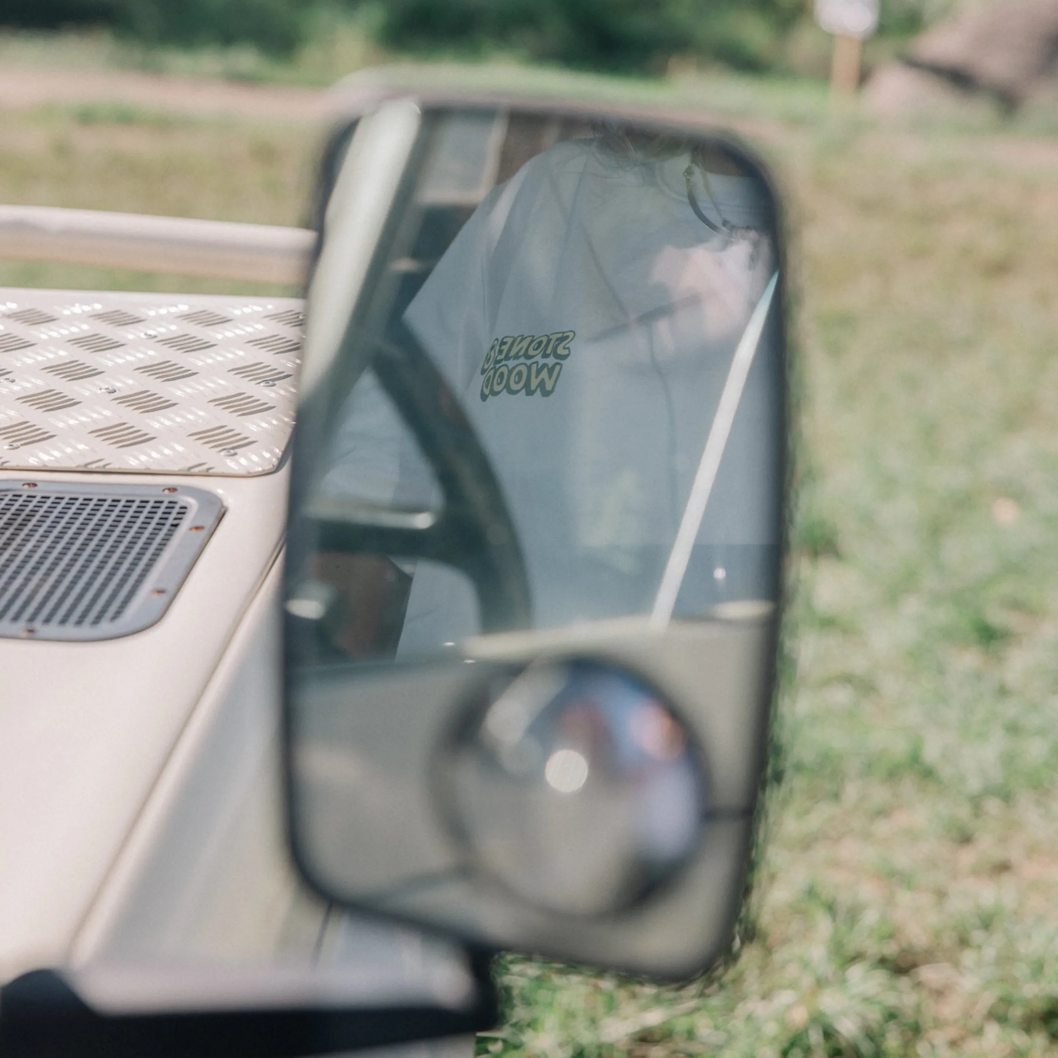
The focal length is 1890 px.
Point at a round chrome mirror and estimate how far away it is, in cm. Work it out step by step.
Pixel: (578, 789)
Endpoints: (455, 741), (698, 838)
Size in pixels = √((698 - 455)² + (838 - 741)²) = 262 px
Physical size ≈ 5.6 cm
Depth = focal length × physical size / size in pixels = 1890 × 5.6 / 262 = 40.4 cm
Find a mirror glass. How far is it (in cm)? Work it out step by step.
Pixel: (534, 517)
Endpoints: (509, 936), (553, 117)
Size in pixels = √((553 - 509)² + (936 - 117)²) = 820 px
Physical size ≈ 18.7 cm
Depth = focal length × physical size / size in pixels = 1890 × 18.7 / 820 = 43.1 cm
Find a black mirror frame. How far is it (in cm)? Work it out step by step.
Pixel: (417, 401)
Endpoints: (493, 953), (538, 96)
Size in pixels = √((538 - 493)² + (953 - 96)²) = 858 px
Physical size ≈ 20.0 cm
Depth = focal length × physical size / size in pixels = 1890 × 20.0 / 858 = 44.1 cm
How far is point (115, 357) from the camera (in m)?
0.579
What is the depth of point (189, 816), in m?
0.413
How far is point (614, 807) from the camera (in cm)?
39.7
